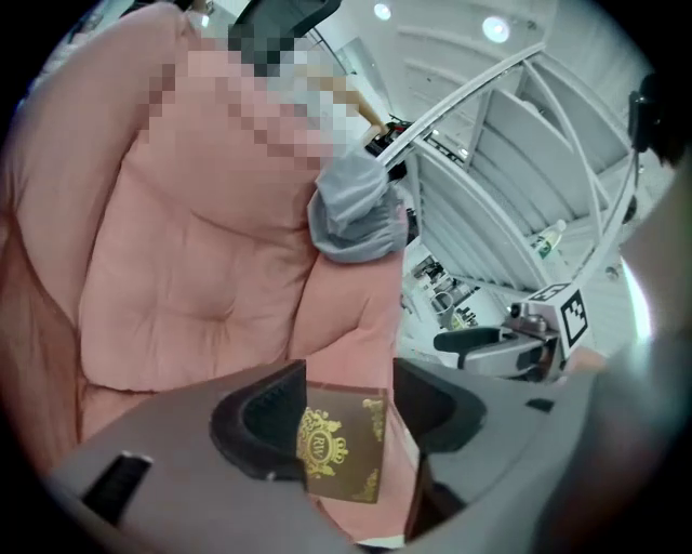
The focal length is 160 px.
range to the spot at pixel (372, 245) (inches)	10.6
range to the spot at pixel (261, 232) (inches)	9.3
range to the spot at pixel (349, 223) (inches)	10.6
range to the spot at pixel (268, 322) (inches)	10.2
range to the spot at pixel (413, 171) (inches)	19.9
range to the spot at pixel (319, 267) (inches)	11.8
